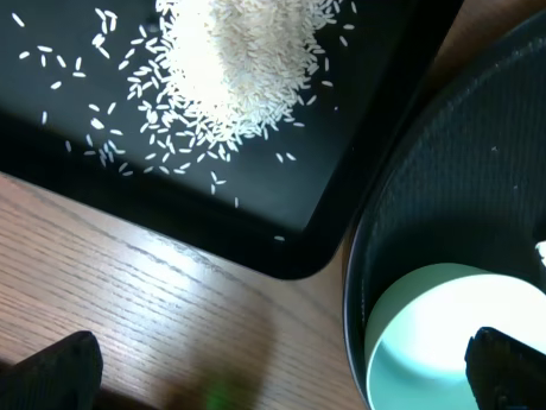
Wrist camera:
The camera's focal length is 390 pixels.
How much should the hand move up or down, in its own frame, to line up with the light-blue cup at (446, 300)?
3.6 in down
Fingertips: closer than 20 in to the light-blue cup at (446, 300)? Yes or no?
Yes
